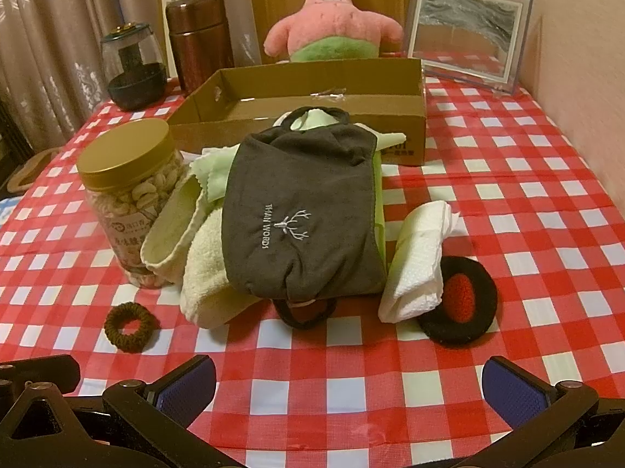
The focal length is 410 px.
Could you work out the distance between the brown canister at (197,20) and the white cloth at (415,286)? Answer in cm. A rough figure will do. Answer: approx 61 cm
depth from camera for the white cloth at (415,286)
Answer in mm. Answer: 283 mm.
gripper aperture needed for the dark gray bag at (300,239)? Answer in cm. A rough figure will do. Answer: About 11 cm across.
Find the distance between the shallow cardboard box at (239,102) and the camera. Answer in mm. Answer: Around 643 mm.
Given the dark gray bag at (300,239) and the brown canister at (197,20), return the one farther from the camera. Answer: My answer is the brown canister.
